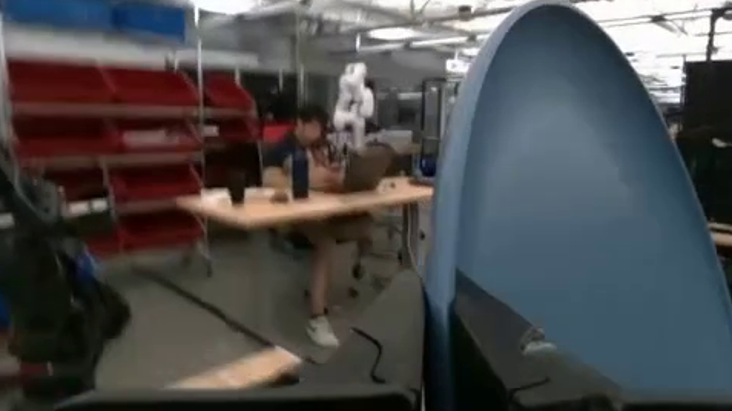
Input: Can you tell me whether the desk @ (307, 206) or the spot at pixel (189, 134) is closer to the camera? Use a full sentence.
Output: Of the desk @ (307, 206) and the spot at pixel (189, 134), the shallower in depth is the desk @ (307, 206).
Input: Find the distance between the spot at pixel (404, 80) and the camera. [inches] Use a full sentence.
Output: In camera coordinates, the spot at pixel (404, 80) has a depth of 209.1 inches.
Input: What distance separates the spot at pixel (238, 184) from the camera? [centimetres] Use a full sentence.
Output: In this image, the depth of the spot at pixel (238, 184) is roughly 250.9 centimetres.
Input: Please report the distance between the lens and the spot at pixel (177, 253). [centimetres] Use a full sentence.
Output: The spot at pixel (177, 253) is at a depth of 379.4 centimetres.
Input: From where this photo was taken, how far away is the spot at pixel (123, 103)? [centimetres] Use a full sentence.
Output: The depth of the spot at pixel (123, 103) is 328.7 centimetres.
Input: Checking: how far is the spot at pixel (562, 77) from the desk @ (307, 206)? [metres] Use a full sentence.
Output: The desk @ (307, 206) lies at a distance from the spot at pixel (562, 77) of about 2.381 metres.
